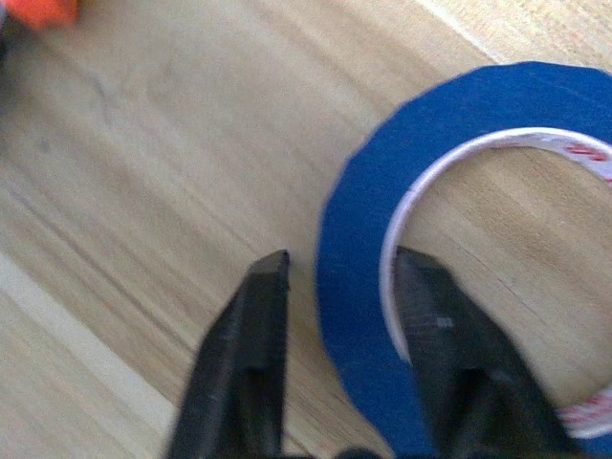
Input: From the camera, how far is the spot at pixel (381, 406)? Use a full sentence.
Output: Seen from the camera, the spot at pixel (381, 406) lies at a depth of 100 mm.
Input: In this picture, how far from the camera is the spot at pixel (349, 372)? Use a full sentence.
Output: The camera depth at the spot at pixel (349, 372) is 102 mm.
Input: What's the depth to the spot at pixel (256, 221)? Use a full sentence.
Output: The spot at pixel (256, 221) is at a depth of 116 mm.
Input: Could you estimate how far the spot at pixel (560, 23) is from the camera? Use a full sentence.
Output: Along the camera's viewing axis, the spot at pixel (560, 23) is 110 mm out.
Input: Compute the norm of the vector from the spot at pixel (129, 240) to the spot at pixel (256, 221). Use a full sentence.
Output: The vector from the spot at pixel (129, 240) to the spot at pixel (256, 221) has a length of 41 mm.
